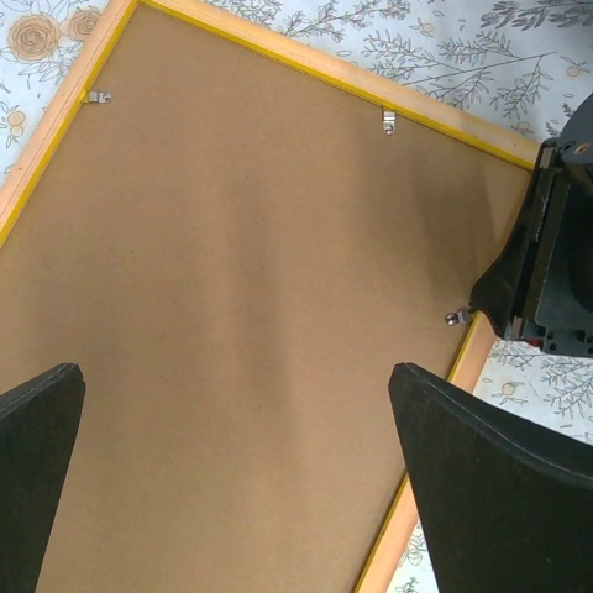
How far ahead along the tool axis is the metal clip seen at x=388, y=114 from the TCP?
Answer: Approx. 0.260 metres.
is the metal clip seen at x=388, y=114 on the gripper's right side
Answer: Yes.
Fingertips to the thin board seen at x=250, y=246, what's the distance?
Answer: Approx. 0.222 metres.
